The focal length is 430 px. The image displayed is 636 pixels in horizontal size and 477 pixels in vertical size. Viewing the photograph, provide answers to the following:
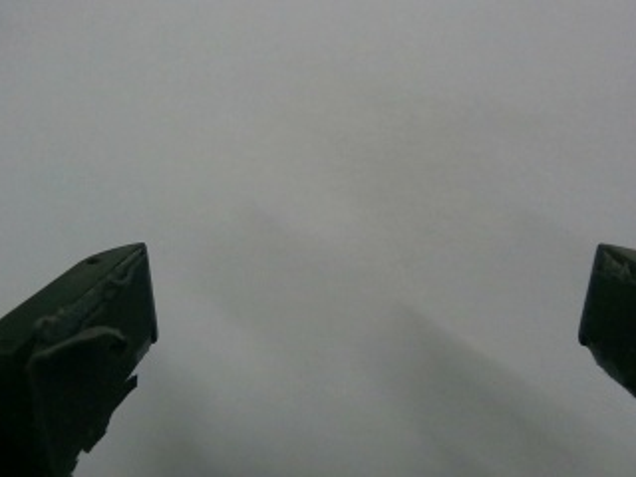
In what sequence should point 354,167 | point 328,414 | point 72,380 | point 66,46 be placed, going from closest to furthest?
point 72,380
point 328,414
point 354,167
point 66,46

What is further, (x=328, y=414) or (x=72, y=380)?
(x=328, y=414)

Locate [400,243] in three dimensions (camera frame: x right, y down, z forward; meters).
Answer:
(0.031, 0.002, 0.161)

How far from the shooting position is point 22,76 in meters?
0.226

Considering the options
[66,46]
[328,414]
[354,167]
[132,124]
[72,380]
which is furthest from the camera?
[66,46]

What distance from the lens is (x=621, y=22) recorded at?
18.7 cm

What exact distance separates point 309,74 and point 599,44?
128mm

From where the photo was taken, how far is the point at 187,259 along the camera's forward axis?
17.1 cm

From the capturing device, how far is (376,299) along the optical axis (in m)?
0.154

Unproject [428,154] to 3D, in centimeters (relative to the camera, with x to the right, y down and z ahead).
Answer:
(4.5, -3.4, 17.4)

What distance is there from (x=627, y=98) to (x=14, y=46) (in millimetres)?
302

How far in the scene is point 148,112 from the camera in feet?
0.670

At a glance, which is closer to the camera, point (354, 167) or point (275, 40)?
point (354, 167)

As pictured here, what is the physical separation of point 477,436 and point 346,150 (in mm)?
116

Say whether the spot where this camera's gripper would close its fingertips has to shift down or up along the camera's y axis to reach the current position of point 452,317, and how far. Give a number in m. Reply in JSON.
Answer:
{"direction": "down", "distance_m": 0.021}

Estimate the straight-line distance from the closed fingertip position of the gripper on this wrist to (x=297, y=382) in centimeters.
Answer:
5.8

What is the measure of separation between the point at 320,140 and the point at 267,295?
70 mm

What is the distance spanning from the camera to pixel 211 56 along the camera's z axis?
8.40 inches

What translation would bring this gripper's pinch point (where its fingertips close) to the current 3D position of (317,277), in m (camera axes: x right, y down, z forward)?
(-0.011, 0.008, 0.048)

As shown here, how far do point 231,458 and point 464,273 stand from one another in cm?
10.1

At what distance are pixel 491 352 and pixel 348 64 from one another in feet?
0.454

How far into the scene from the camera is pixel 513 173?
165mm

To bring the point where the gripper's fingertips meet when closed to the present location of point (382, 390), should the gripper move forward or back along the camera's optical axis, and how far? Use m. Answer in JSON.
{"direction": "forward", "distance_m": 0.030}

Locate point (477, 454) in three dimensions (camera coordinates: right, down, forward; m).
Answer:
(0.049, 0.066, 0.131)

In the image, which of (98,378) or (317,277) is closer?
(98,378)

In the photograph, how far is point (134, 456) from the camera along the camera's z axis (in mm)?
145

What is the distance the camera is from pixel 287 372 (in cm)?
14.9
